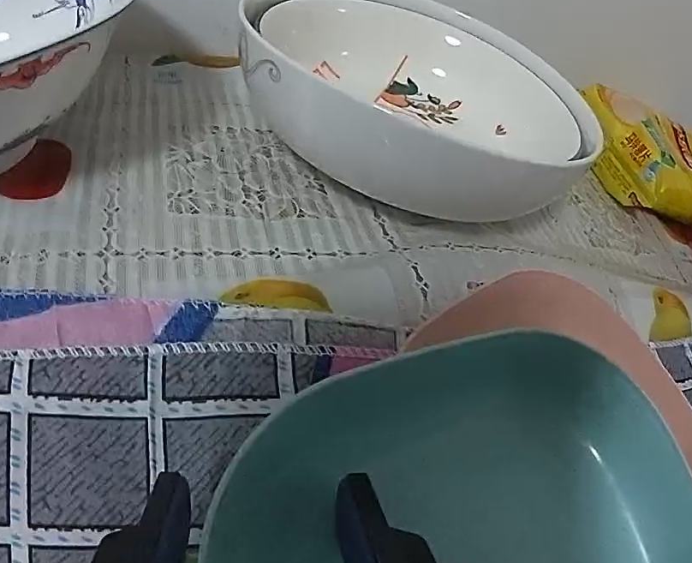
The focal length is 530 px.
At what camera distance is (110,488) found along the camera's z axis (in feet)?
0.436

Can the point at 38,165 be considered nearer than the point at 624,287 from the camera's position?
Yes

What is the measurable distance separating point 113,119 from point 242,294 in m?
0.139

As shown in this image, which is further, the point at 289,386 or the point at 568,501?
the point at 289,386

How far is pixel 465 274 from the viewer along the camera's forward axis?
23.3cm

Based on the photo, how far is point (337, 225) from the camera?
24.0 cm

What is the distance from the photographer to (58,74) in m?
0.163

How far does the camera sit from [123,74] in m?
0.283

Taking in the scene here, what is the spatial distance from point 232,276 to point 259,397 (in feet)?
0.190

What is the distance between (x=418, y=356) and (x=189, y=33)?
0.924 ft

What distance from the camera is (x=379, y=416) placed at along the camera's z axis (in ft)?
0.403

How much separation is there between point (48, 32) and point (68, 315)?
183 millimetres

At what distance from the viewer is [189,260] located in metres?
0.203

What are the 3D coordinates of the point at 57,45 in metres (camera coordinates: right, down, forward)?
(-0.093, -0.085, 0.148)

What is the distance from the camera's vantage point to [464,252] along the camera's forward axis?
0.244 metres

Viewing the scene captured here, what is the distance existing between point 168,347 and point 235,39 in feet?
0.797

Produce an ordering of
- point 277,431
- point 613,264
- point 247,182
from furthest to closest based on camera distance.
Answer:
point 613,264 > point 247,182 > point 277,431

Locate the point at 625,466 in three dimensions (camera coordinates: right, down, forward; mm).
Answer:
(87, 51, 137)

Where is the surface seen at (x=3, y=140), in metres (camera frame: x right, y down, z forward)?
(-0.129, -0.060, 0.169)

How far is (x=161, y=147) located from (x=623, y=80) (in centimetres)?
42.3

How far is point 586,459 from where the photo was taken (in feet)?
0.462

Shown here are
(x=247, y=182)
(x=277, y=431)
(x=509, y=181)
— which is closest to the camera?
(x=277, y=431)

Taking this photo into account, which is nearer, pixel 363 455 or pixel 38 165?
pixel 363 455
